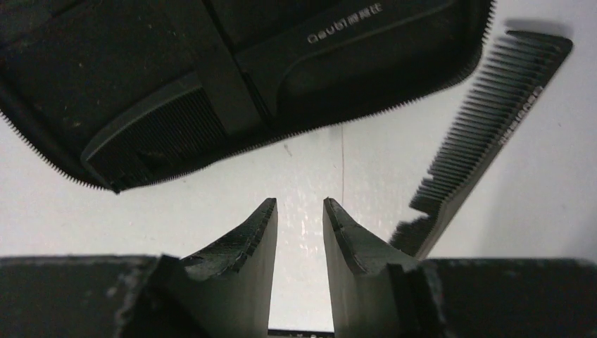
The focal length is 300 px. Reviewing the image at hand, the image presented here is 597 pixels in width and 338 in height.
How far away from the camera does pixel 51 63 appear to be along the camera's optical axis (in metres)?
0.145

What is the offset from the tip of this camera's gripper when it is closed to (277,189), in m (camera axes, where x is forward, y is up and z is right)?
(0.033, 0.006, -0.013)

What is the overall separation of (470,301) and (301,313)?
0.245 m

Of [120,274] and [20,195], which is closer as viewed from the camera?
[120,274]

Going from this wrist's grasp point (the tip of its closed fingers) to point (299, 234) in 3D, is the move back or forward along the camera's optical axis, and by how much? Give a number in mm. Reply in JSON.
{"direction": "forward", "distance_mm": 52}

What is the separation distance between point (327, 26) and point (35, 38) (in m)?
0.135

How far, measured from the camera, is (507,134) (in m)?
0.149

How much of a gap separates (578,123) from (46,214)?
1.072ft

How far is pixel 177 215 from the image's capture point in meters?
0.203

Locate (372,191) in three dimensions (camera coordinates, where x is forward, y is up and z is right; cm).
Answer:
(17.7, -1.2, 4.2)

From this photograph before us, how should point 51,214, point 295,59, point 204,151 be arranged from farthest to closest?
point 51,214, point 204,151, point 295,59

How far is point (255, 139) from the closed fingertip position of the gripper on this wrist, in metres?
0.039

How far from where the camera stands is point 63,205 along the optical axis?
0.207 meters

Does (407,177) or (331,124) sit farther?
(407,177)

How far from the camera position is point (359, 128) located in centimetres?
15.6

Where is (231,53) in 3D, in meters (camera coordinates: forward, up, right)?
(0.131, 0.051, -0.030)

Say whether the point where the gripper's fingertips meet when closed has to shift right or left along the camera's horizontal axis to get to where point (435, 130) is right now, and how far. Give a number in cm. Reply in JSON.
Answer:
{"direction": "right", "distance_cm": 6.9}

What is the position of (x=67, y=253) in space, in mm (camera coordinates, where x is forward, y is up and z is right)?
(235, -66, -183)

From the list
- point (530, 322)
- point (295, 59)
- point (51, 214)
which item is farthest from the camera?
point (51, 214)

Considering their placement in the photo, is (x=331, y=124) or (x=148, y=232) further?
(x=148, y=232)

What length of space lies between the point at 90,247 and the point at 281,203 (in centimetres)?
15.9

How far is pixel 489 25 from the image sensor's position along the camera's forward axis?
0.124m

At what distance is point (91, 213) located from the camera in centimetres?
20.8

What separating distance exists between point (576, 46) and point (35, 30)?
0.780 feet

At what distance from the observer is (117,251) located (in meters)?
0.227

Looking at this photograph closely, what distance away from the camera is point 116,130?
160mm

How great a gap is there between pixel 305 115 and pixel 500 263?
118 mm
